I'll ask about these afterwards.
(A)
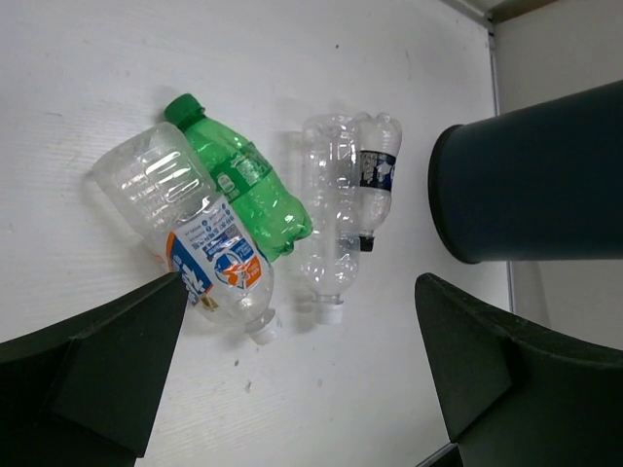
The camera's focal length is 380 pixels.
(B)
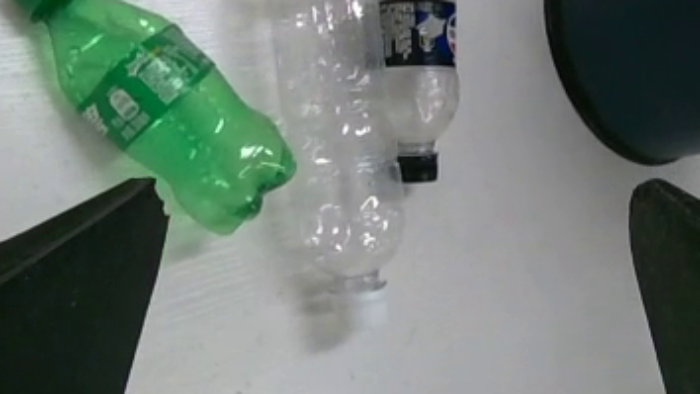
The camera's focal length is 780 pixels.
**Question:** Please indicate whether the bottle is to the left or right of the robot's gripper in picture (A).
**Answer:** left

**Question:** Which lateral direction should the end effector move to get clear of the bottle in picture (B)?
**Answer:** right

